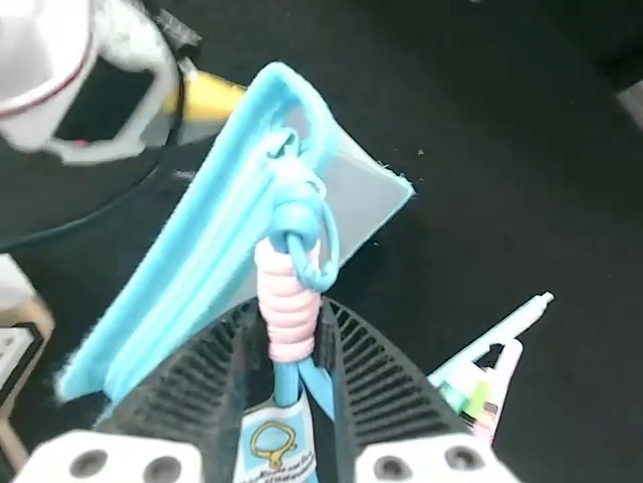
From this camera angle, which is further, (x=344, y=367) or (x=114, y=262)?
(x=114, y=262)

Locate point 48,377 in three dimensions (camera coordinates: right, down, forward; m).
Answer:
(-0.171, 0.091, 0.293)

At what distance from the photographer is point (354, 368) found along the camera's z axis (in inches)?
3.96

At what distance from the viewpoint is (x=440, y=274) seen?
0.351 meters

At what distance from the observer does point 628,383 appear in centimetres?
36.0

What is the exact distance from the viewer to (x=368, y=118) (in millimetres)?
365

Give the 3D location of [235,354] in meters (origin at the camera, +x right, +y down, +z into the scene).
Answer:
(-0.018, 0.027, 0.103)

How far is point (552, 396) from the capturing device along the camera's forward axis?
0.348 m

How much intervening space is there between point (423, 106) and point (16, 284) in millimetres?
321

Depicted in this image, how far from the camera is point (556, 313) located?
14.22 inches

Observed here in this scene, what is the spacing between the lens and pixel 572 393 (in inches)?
13.83

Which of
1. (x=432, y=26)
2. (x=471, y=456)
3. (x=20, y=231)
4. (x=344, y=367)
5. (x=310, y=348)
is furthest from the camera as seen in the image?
(x=432, y=26)

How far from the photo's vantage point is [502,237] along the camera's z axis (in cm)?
36.6

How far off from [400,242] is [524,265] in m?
0.104

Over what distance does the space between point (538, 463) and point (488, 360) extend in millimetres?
82

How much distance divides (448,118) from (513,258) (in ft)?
0.410

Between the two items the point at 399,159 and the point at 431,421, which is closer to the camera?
the point at 431,421

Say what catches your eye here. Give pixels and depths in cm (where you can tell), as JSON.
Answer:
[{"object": "pens", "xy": [480, 374], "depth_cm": 32.0}, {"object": "pink cord", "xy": [288, 296]}]
